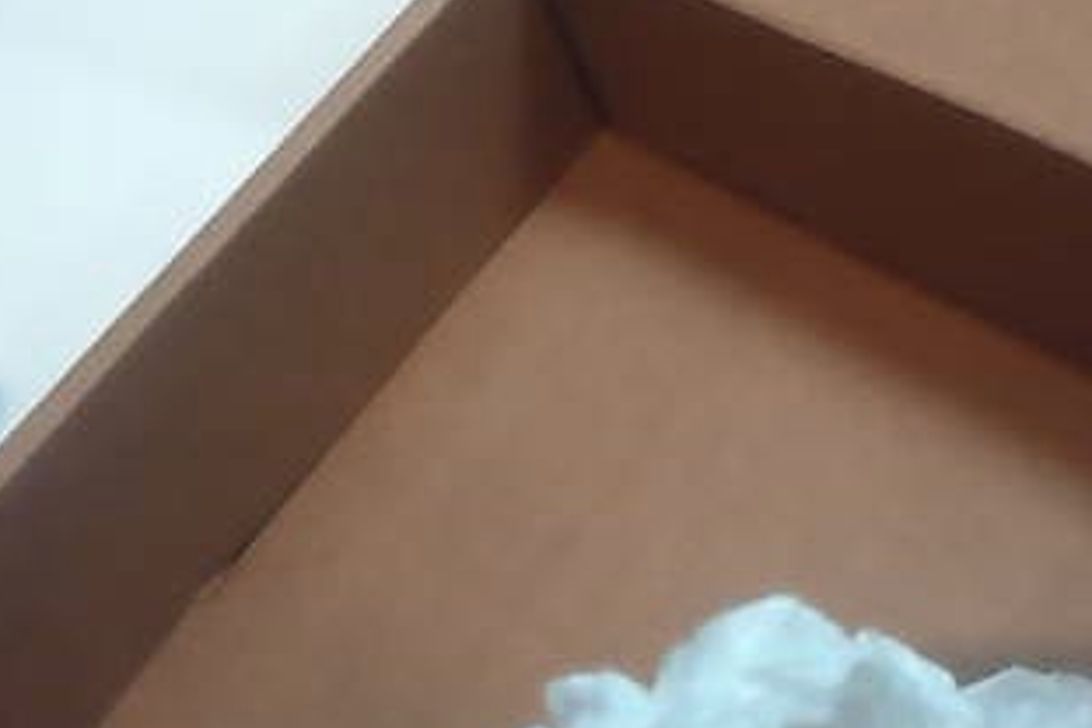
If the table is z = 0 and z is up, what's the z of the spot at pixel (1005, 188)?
~46mm.

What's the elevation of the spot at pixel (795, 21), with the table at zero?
~61mm.

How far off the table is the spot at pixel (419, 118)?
~44mm.

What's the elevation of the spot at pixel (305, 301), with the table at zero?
~35mm.

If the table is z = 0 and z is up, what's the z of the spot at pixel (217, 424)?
~31mm.

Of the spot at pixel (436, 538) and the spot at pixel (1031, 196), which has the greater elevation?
The spot at pixel (1031, 196).

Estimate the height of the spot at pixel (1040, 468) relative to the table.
~0mm.

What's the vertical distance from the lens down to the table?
~258mm.

